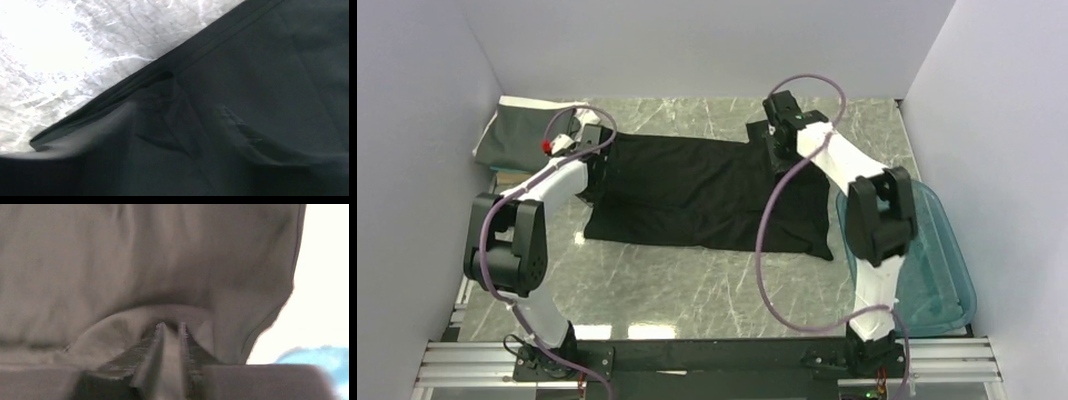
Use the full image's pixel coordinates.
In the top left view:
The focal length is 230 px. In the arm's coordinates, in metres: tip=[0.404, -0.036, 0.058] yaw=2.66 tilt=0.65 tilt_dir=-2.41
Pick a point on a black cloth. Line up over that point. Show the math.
Black cloth: at (243, 91)
Going straight down, the gripper lands at: (163, 88)
Offset right in the image ≈ 0.073 m
Offset up in the image ≈ -0.007 m
Image right, in the arm's axes = (cos(yaw), sin(yaw)) = (cos(2.66), sin(2.66)) = (-0.886, 0.463)
Image up, in the arm's axes = (-sin(yaw), cos(yaw)) = (-0.463, -0.886)
Move = offset right · image right + offset up · image up = 0.073 · (-0.886, 0.463) + (-0.007) · (-0.463, -0.886) = (-0.061, 0.040) m
New position = tip + move = (0.404, -0.036) + (-0.061, 0.040) = (0.343, 0.004) m
Length of the move = √((-0.061)² + 0.040²) = 0.073 m
Lined up already (within 0.02 m)? 0.073 ≥ 0.02, so no
